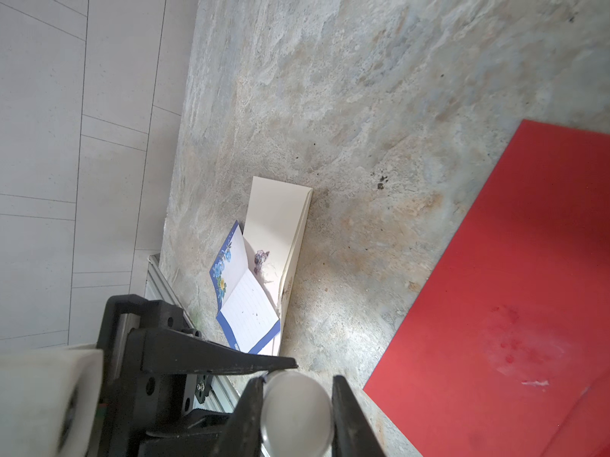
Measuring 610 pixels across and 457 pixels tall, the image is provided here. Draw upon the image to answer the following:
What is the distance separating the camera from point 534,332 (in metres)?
0.154

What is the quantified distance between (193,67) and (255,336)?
517 millimetres

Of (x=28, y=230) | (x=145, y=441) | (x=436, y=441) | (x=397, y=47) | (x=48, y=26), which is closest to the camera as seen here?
(x=145, y=441)

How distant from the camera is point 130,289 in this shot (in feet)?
2.203

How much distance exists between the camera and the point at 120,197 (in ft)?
1.957

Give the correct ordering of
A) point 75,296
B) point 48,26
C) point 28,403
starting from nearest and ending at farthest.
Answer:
point 28,403 → point 48,26 → point 75,296

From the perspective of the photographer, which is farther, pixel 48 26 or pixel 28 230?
pixel 28 230

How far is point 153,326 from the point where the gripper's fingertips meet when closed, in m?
0.101

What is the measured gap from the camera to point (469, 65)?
0.194 metres

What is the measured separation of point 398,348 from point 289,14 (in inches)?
14.74

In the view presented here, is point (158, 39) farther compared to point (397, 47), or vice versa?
point (158, 39)

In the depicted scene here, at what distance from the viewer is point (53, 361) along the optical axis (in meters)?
0.066

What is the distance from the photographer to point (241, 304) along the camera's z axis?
352mm

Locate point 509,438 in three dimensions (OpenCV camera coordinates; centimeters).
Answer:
(12.6, 12.1, 15.7)

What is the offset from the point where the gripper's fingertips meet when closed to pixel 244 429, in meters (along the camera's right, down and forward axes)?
(-0.010, -0.007, -0.027)

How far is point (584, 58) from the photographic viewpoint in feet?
0.514

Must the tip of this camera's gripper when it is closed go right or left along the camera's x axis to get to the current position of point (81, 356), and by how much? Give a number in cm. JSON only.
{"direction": "left", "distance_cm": 6.9}

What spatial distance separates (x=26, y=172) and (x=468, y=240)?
737 millimetres

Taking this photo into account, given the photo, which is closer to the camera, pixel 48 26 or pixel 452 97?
pixel 452 97

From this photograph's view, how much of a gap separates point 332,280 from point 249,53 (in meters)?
0.340

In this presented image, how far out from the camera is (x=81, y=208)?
0.555 metres

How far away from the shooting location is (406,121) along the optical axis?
22.1 centimetres

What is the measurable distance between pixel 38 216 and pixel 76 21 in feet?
1.191

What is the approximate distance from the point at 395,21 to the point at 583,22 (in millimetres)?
122

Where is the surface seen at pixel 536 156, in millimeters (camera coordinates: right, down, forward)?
(137, -39, 164)

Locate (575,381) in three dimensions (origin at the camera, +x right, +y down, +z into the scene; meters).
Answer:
(0.146, 0.078, 0.142)

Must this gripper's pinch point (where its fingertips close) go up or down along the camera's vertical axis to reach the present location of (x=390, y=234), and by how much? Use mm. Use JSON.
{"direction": "up", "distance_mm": 51}
